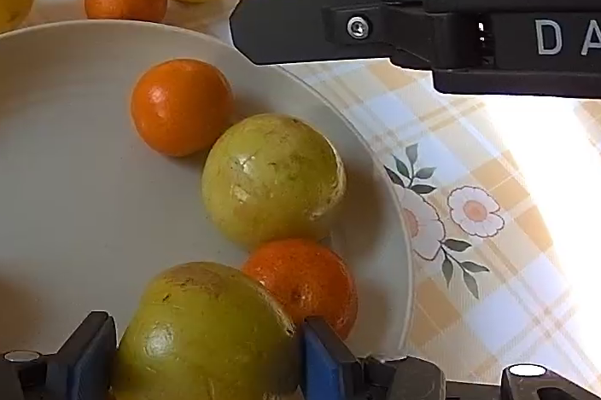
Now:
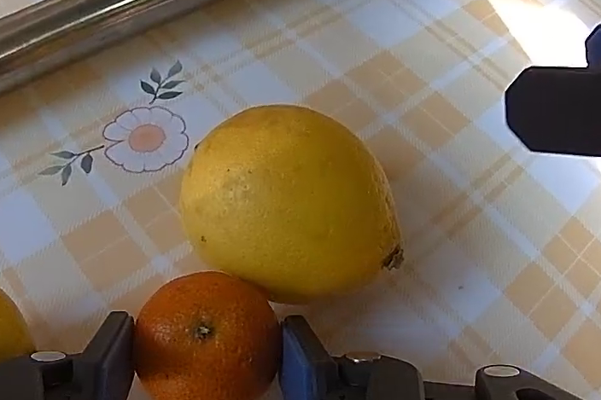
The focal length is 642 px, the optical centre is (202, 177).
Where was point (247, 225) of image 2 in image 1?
out of view
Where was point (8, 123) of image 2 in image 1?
out of view
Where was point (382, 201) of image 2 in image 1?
out of view
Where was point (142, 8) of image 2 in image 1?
out of view
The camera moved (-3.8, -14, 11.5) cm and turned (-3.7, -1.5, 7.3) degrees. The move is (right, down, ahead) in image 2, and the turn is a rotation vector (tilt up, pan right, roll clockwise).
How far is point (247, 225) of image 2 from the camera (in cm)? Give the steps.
Same point in image 1: out of view, so can't triangulate
Estimated depth ≈ 16.1 cm
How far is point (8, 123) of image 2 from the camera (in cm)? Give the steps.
Same point in image 1: out of view, so can't triangulate
Estimated depth ≈ 22.9 cm
